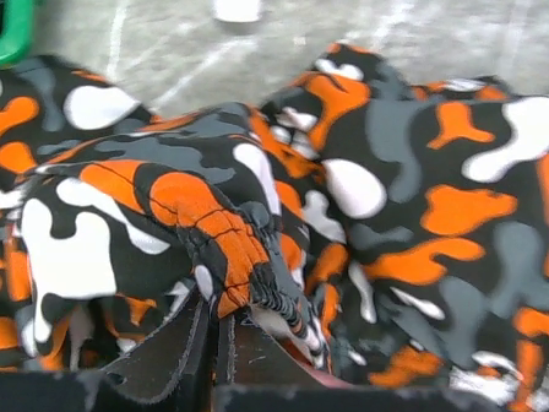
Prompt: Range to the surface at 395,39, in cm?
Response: About 37.2 cm.

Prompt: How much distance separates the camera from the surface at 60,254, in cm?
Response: About 15.3 cm.

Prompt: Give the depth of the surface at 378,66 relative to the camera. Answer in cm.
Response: About 30.4 cm.

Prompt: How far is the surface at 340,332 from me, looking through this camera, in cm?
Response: About 25.9 cm.

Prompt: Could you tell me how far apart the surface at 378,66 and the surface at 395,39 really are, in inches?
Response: About 3.2 in.

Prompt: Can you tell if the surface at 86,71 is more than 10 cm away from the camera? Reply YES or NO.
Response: YES.

